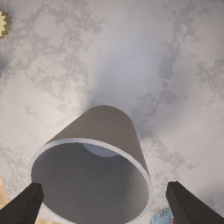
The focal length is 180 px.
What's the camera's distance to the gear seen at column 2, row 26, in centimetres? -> 15.0 cm, roughly.
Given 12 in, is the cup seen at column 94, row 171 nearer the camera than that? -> Yes
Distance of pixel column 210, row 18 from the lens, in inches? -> 5.5 in from the camera.
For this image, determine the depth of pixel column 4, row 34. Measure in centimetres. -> 15.7 cm from the camera.
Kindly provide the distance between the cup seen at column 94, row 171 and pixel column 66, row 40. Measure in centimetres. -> That's roughly 13.6 cm.
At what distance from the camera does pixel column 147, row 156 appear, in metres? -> Roughly 0.203 m from the viewpoint.
